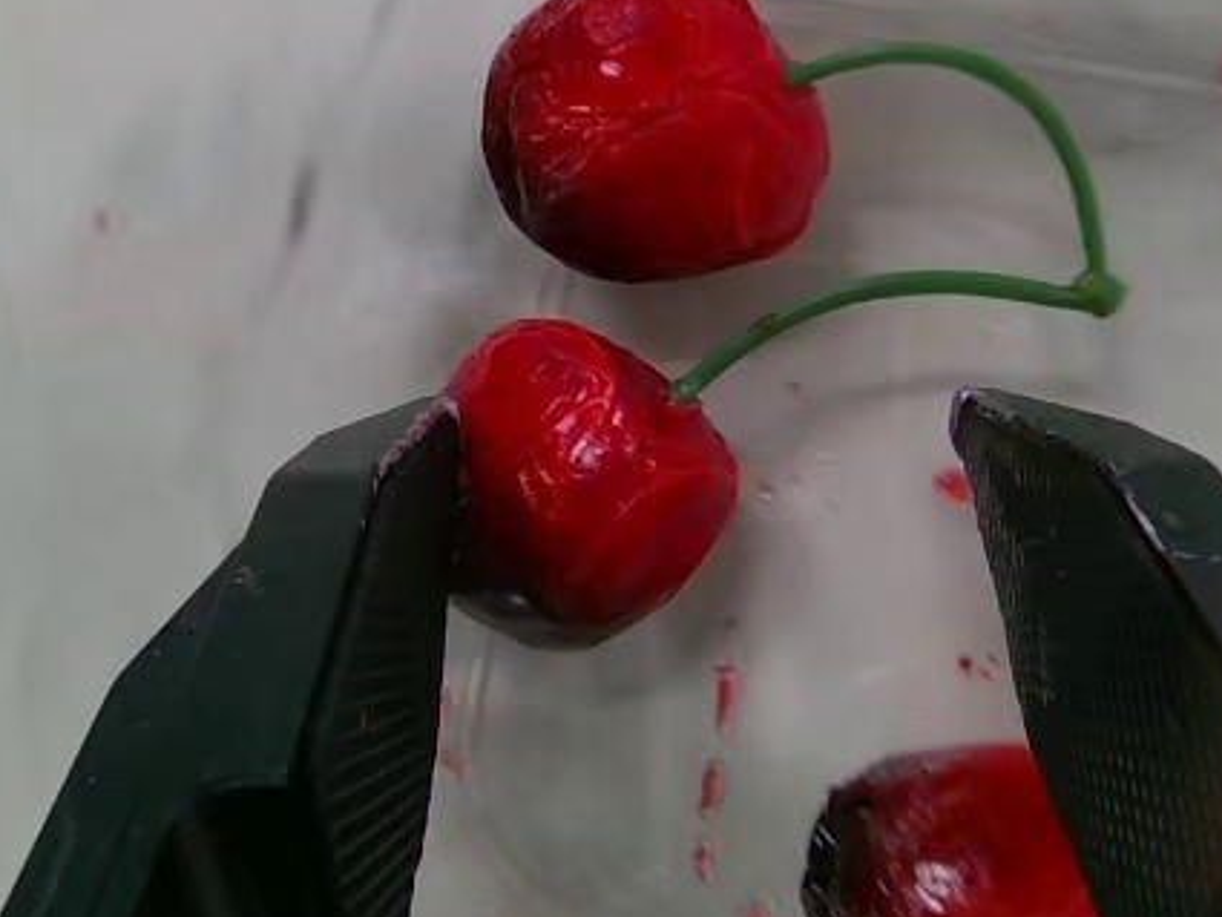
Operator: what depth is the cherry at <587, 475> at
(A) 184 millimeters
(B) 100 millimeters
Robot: B
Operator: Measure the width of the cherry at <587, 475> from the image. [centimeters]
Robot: 2.8 centimeters
